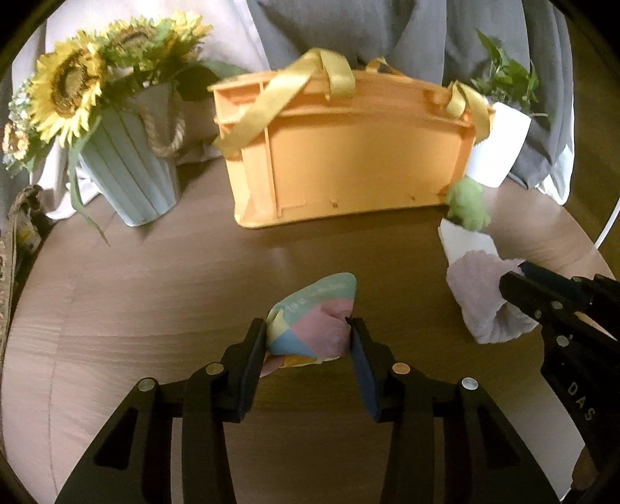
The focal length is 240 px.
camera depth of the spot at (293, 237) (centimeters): 22.2
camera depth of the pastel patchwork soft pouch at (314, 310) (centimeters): 10.5
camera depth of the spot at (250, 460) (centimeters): 10.2
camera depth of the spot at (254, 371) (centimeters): 8.2
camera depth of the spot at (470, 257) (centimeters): 14.5
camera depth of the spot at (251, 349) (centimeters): 8.7
